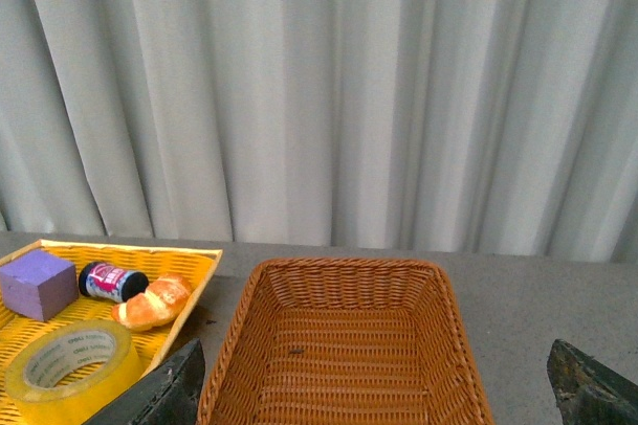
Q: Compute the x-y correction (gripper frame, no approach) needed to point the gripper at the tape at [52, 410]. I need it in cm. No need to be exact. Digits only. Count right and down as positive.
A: (-26, 23)
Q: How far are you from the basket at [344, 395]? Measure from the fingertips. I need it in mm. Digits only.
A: 346
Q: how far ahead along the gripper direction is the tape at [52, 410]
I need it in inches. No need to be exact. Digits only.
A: 7
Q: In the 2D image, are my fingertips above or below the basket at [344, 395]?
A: above
